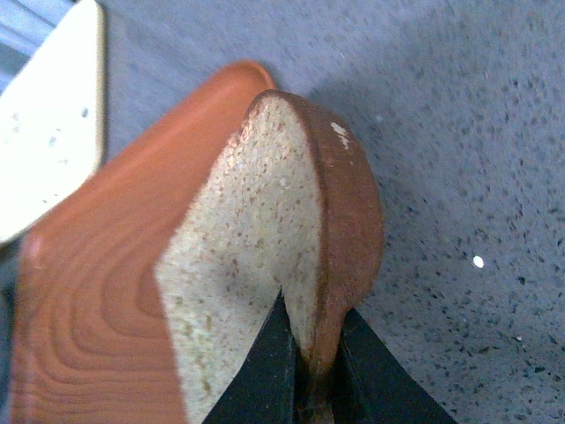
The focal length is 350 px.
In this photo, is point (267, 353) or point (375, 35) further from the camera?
point (375, 35)

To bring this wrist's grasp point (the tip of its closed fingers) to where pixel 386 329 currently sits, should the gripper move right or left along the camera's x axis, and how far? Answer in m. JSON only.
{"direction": "right", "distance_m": 0.034}

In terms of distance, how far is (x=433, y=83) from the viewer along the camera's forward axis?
149mm

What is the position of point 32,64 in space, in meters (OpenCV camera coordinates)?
(-0.321, -0.193, 0.445)

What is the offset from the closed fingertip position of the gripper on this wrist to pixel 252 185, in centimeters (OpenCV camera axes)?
(-1.9, -3.4, 2.9)

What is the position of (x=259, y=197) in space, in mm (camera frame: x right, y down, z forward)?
(-8, -6, 122)

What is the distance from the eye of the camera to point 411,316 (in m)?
0.136

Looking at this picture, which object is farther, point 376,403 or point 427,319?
point 427,319

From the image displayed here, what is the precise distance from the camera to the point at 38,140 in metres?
0.393

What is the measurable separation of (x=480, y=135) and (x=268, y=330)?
0.113m

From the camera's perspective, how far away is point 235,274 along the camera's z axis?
144 millimetres

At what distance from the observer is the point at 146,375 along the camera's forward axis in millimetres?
212

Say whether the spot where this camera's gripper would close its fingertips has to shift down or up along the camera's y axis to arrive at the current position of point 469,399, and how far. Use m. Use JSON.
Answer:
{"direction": "down", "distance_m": 0.041}

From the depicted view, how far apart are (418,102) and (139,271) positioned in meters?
0.197

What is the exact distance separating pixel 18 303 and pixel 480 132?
0.393 m

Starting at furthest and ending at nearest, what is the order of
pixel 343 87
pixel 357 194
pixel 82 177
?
pixel 82 177 > pixel 343 87 > pixel 357 194

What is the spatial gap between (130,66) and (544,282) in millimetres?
330

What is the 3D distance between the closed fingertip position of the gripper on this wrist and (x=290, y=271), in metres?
0.017

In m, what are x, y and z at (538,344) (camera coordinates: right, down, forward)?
(0.083, 0.041, 0.112)

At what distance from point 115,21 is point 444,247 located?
373 mm

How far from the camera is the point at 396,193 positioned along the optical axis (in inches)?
5.84

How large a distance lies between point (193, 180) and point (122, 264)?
0.086 m

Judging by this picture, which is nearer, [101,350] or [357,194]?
[357,194]

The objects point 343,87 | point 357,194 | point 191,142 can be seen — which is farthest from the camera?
point 191,142

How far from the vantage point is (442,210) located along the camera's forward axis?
13.7 cm

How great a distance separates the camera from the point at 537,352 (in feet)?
0.369

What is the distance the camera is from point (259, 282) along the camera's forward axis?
0.132m
